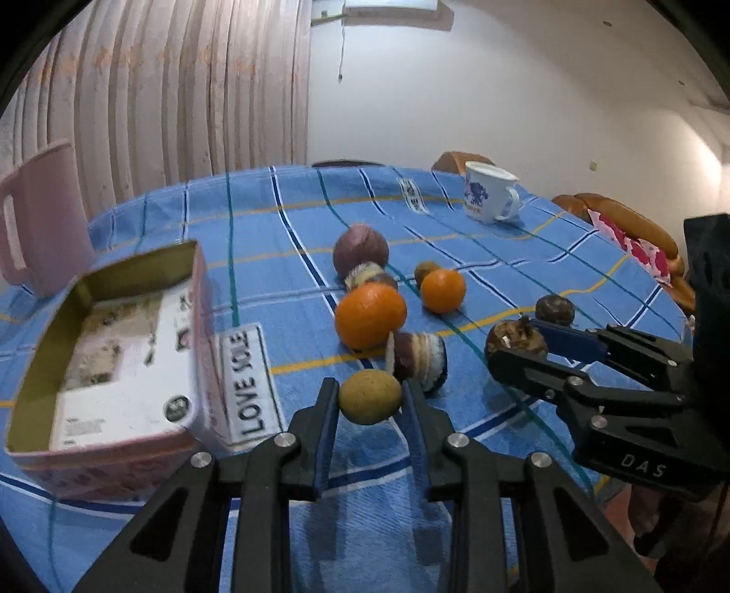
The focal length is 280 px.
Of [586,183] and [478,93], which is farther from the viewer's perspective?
[586,183]

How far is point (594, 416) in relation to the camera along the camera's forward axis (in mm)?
76

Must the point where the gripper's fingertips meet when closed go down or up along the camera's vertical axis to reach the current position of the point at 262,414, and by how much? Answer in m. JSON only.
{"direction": "down", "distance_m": 0.020}

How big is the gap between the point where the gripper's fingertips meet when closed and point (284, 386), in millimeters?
55

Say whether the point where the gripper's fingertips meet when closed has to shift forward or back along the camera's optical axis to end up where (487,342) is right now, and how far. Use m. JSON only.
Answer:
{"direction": "forward", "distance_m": 0.020}

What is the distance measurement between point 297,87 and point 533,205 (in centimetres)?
233.2

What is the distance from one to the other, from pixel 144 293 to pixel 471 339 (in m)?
0.300

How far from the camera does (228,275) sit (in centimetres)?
25.0

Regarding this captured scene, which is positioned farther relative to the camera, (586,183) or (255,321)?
(586,183)

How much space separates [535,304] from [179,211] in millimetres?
503

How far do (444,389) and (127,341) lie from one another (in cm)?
24.2

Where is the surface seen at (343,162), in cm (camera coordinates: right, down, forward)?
(-20.8, -130.1, 214.9)

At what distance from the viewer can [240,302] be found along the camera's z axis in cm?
21.7

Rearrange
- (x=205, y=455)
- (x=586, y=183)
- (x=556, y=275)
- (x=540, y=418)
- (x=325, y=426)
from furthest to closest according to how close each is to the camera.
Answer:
(x=586, y=183), (x=556, y=275), (x=540, y=418), (x=325, y=426), (x=205, y=455)

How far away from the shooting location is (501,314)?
227mm

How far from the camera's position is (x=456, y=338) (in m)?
0.200

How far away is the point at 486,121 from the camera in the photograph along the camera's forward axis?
1947mm

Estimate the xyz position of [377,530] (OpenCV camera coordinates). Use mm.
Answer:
(4, 92, 94)

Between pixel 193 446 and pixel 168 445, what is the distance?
0.034 ft

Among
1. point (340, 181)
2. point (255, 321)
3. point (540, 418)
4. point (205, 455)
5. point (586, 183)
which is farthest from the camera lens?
point (586, 183)

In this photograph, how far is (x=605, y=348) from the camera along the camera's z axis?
0.124 metres

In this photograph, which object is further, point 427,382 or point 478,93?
point 478,93

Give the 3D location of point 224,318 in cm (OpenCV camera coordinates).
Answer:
(-11.2, 0.3, 20.0)

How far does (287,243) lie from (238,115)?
1.649 metres

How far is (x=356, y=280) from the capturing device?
212 millimetres

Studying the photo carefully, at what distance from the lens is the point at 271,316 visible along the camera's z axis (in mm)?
206

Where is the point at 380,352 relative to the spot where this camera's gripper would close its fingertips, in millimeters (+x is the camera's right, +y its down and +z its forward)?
(9, -10, 53)
